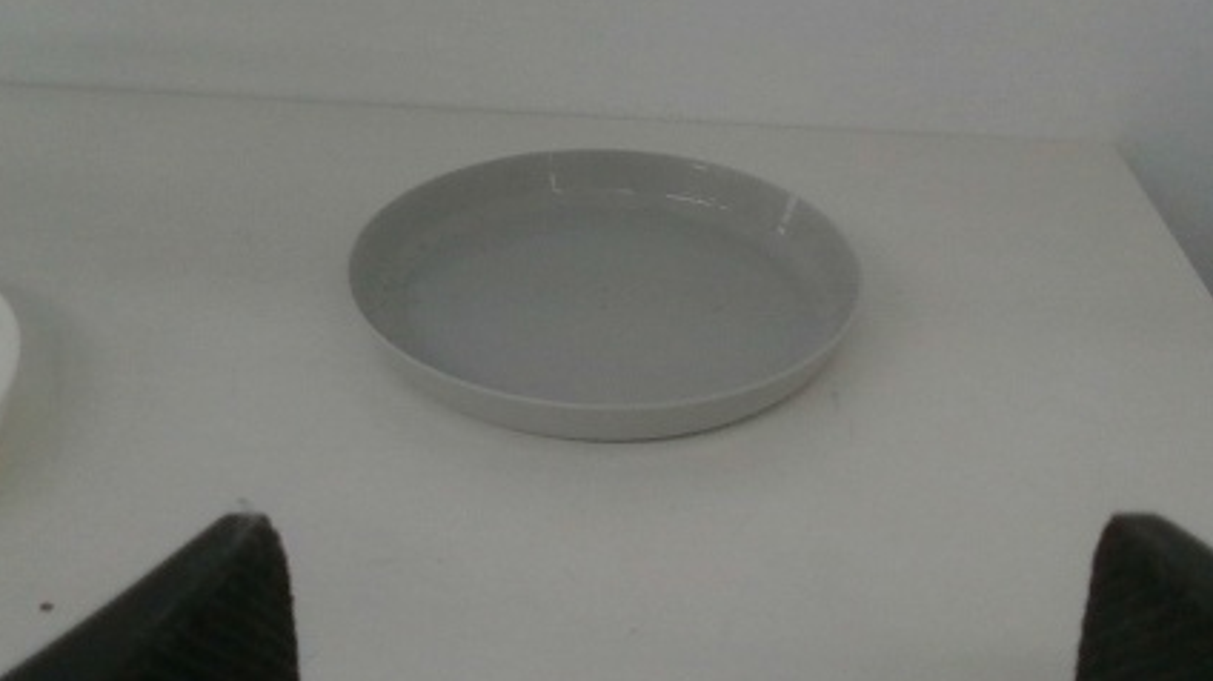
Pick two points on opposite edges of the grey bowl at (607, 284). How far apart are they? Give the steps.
Real size ≈ 17.8 cm
Edge pixels: (353, 296), (859, 296)
Size in the image = 859 − 353 = 506 px
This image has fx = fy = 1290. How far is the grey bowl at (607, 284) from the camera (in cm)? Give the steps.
Depth = focal length × real size / size in the image = 1290 × 17.8 / 506 = 45.4 cm
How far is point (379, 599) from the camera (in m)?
0.342
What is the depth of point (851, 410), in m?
0.425
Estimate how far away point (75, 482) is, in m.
0.379
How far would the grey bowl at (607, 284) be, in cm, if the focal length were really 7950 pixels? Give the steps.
Depth = focal length × real size / size in the image = 7950 × 17.8 / 506 = 279.7 cm
